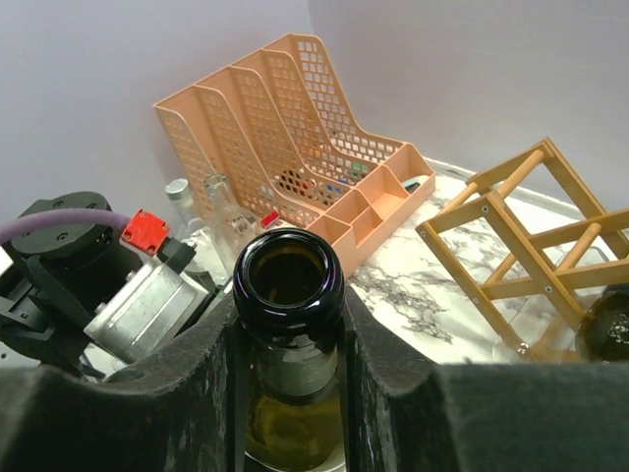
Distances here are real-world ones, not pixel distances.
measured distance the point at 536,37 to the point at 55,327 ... 70.4 cm
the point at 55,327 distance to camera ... 28.8 cm
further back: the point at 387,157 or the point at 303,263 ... The point at 387,157
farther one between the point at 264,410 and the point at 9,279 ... The point at 9,279
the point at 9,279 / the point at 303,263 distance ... 28.1 cm
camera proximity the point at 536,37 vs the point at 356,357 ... The point at 356,357
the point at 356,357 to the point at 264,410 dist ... 7.0 cm
